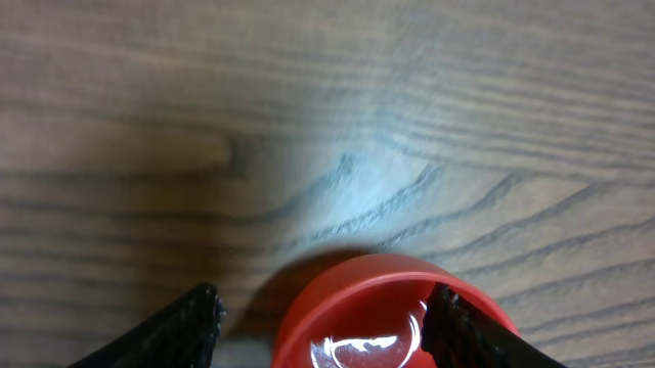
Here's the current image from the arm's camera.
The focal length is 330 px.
The depth of the red scoop at [384, 291] is 10.4 cm.
Point [265, 272] and point [182, 347] differ in depth, and the closer of them is point [182, 347].
A string stretched from point [299, 184] to the red scoop at [384, 291] would measure 4.3 cm.
From the camera's viewpoint, the farther of point [246, 120] and point [624, 101] is point [624, 101].
The actual distance between point [396, 73] and point [624, 101] is close to 9.2 cm.
